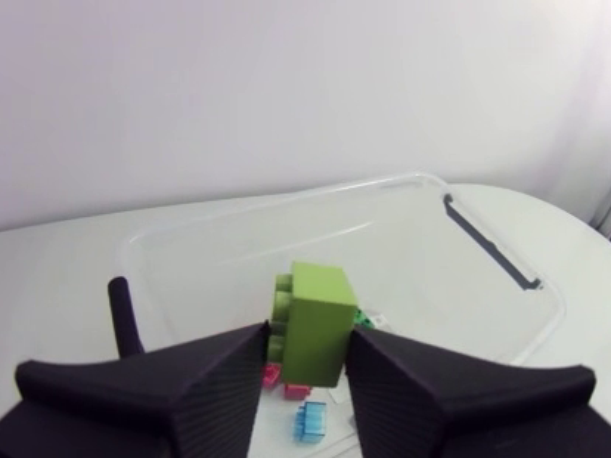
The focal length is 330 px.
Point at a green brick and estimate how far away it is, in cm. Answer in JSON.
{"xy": [313, 296], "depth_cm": 9.6}
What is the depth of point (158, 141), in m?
0.43
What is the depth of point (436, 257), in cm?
31.5
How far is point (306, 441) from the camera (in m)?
0.27
